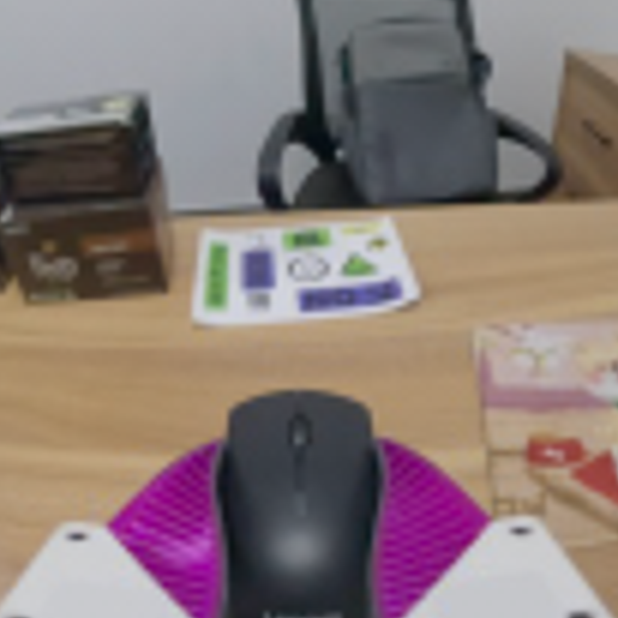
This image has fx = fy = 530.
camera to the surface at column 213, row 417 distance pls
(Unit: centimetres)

The z-distance from the camera to the surface at column 213, row 417 is 37.2 centimetres.

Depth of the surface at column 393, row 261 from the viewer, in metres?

In this image, the depth of the surface at column 393, row 261 is roughly 0.493 metres.

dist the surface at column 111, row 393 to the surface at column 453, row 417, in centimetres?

The vector from the surface at column 111, row 393 to the surface at column 453, row 417 has a length of 25.8 centimetres.

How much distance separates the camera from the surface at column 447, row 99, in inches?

The distance between the lens and the surface at column 447, row 99 is 40.2 inches.

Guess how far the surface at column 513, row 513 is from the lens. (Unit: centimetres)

The surface at column 513, row 513 is at a depth of 30.2 centimetres.

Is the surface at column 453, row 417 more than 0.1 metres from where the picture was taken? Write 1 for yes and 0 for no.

1

